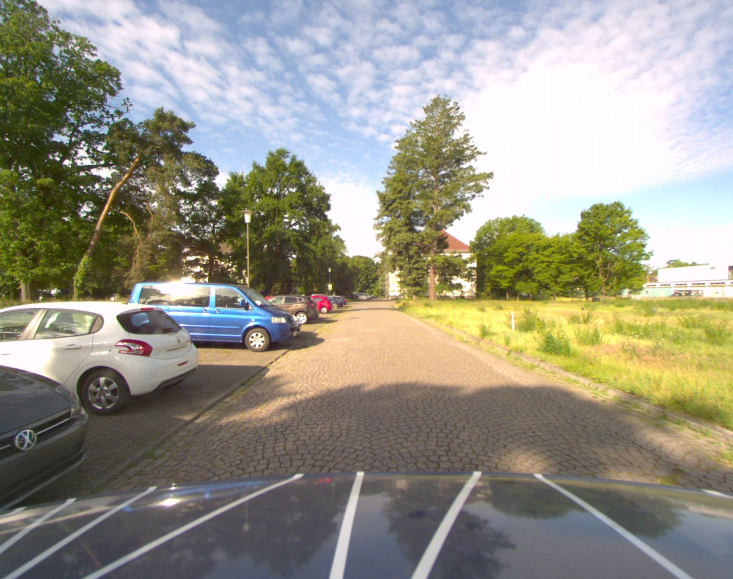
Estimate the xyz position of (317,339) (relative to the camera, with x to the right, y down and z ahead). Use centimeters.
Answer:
(-194, 197, 1346)

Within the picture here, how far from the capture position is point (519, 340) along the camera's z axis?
1049cm

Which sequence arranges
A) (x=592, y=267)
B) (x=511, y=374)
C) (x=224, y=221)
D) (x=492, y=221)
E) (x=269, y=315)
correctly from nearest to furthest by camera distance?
1. (x=511, y=374)
2. (x=269, y=315)
3. (x=592, y=267)
4. (x=224, y=221)
5. (x=492, y=221)

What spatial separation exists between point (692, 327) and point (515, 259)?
164 feet

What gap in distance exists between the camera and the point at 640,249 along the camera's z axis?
118 ft

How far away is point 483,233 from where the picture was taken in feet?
244

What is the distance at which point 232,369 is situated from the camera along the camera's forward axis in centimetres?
803

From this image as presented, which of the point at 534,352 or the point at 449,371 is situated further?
the point at 534,352

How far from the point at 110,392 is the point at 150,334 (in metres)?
1.29

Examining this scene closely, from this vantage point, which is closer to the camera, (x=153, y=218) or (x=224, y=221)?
(x=153, y=218)

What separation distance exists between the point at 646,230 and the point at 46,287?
79.5 meters

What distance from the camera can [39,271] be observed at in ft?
96.1

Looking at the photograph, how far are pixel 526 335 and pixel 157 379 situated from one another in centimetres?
1028

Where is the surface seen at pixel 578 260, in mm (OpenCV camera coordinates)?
(25822, -3512, 42884)

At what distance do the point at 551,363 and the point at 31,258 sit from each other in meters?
39.9

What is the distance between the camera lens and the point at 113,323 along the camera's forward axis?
4.72 metres

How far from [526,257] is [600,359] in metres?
48.0

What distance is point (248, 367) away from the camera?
8286mm

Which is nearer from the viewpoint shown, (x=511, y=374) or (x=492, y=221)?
(x=511, y=374)

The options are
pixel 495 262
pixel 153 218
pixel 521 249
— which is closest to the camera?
pixel 153 218

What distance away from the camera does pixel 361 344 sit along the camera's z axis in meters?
11.5

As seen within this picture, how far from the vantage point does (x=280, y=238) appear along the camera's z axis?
55.4 m

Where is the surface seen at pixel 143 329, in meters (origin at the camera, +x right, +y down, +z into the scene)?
(-3.56, 0.64, 5.45)
